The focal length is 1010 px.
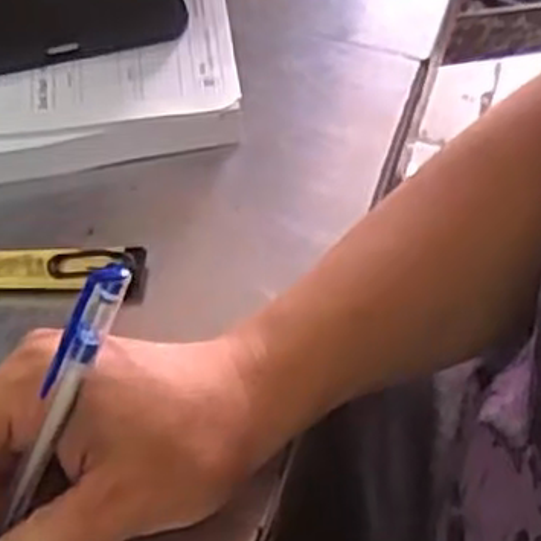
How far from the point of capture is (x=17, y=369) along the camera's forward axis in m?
0.354

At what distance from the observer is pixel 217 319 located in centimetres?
47.9

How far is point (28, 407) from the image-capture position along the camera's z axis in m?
0.350

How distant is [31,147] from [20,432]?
0.606 ft

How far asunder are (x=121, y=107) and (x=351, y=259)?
0.163 metres

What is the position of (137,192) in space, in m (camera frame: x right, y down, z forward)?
(-0.067, -0.039, 0.507)

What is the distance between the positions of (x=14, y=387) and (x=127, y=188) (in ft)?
0.581

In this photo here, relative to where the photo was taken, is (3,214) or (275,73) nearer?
(3,214)

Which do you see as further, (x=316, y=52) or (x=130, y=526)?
(x=316, y=52)

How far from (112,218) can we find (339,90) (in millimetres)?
144

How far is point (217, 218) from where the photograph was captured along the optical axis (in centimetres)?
49.8

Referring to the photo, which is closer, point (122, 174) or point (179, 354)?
point (179, 354)

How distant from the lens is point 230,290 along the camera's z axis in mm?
480

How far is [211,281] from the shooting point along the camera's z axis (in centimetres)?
48.1

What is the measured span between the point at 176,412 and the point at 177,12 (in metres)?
0.251

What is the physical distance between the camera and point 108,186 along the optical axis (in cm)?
50.8

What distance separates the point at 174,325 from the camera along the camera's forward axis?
47.9 cm

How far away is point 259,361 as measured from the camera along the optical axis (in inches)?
15.28

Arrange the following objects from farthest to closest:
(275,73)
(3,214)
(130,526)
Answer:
(275,73)
(3,214)
(130,526)

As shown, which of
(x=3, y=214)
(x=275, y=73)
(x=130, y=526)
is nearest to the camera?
(x=130, y=526)

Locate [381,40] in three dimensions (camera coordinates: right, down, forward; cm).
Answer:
(6.3, -13.0, 56.4)

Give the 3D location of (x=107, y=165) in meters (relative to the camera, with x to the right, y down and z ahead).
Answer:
(-0.083, -0.053, 0.510)

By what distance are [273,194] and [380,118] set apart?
7.5 cm
